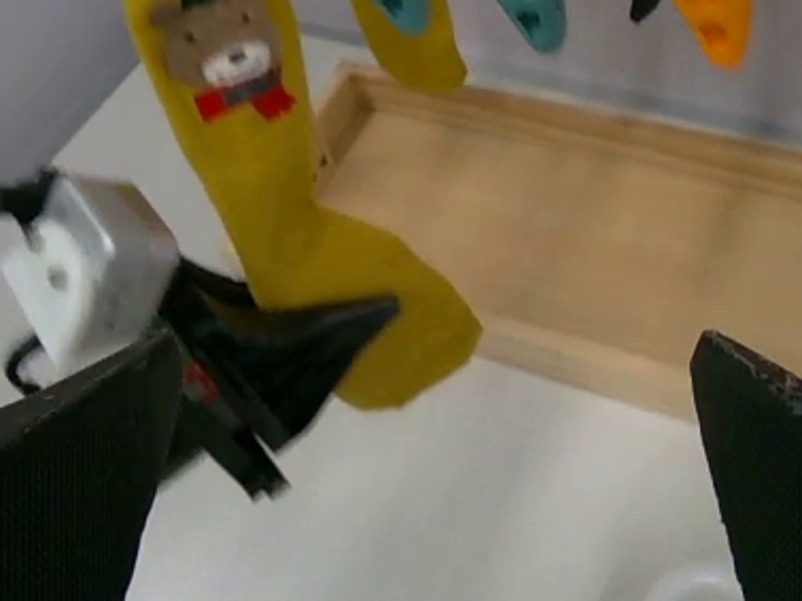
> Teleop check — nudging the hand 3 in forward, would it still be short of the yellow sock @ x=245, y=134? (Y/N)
Y
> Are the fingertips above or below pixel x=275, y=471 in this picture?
In the picture, the fingertips are above pixel x=275, y=471.
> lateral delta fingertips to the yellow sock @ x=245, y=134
7.1 cm left to line up with the yellow sock @ x=245, y=134.
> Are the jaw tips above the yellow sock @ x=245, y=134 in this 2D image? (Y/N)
N.
